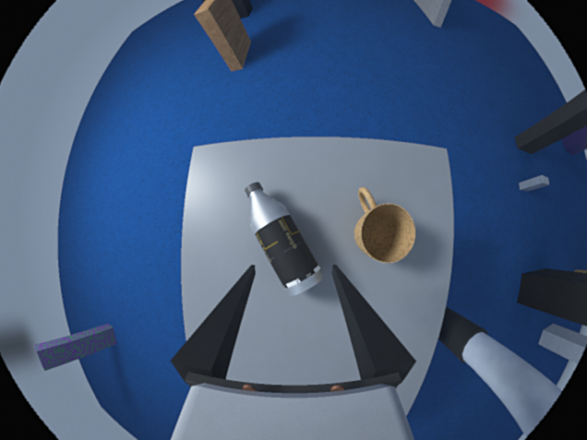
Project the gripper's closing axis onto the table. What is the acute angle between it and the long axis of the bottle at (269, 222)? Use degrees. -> ~60°
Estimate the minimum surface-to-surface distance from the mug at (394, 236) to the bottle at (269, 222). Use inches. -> ~2.8 inches
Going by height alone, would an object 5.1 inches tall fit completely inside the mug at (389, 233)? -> Nope
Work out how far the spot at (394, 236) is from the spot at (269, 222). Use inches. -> ~8.6 inches
